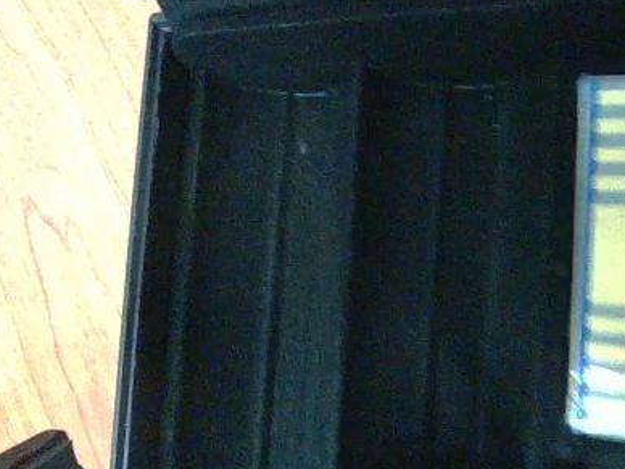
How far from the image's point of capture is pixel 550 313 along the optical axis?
0.12 m

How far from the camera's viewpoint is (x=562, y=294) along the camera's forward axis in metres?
0.12

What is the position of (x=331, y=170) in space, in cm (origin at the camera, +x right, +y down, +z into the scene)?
(0.5, -1.6, 15.4)

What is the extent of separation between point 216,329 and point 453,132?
7.6 centimetres

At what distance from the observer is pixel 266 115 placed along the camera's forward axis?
163mm

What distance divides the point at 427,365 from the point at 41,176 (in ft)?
0.49

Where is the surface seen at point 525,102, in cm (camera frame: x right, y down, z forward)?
(4.5, -2.8, 12.9)

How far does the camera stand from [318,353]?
0.15 meters

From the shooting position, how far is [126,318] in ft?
0.51

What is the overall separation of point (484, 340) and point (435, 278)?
0.057ft

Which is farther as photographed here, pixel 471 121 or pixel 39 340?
pixel 39 340

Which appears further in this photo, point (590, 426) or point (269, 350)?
point (269, 350)

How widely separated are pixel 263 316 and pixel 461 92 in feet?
0.24

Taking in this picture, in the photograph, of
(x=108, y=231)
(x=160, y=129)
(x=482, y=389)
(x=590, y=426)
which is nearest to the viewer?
(x=590, y=426)

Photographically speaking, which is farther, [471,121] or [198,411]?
[198,411]

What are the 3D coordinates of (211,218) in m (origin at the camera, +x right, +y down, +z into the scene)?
(-0.025, -0.004, 0.163)

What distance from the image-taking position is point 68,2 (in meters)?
0.22

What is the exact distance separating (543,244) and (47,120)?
171mm

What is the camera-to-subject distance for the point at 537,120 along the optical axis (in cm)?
12.6

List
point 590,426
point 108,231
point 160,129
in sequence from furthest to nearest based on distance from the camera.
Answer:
point 108,231, point 160,129, point 590,426

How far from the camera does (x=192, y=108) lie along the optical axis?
163mm

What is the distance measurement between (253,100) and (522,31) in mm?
71

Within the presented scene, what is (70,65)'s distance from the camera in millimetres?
217
